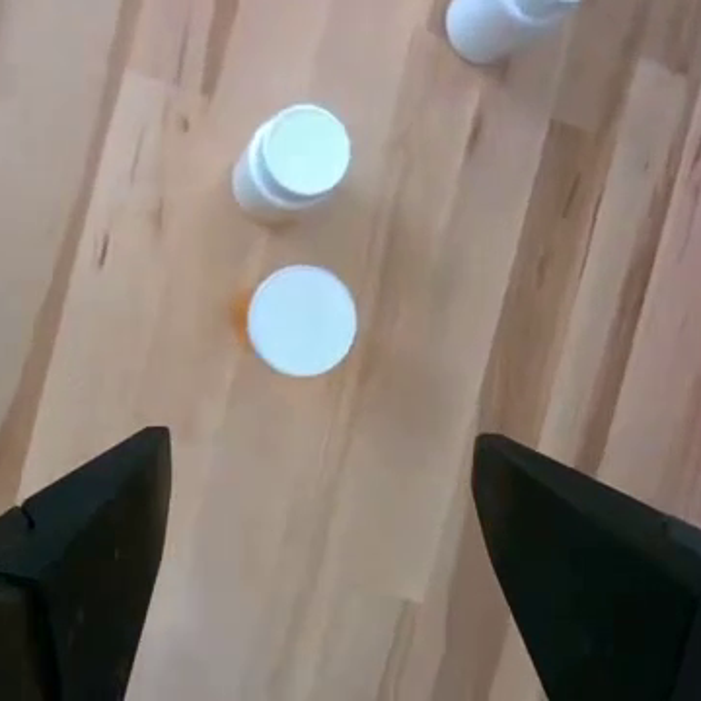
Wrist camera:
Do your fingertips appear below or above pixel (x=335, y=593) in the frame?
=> above
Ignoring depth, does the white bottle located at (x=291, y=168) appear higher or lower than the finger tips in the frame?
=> higher
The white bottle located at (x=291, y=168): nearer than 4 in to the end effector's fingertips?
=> no
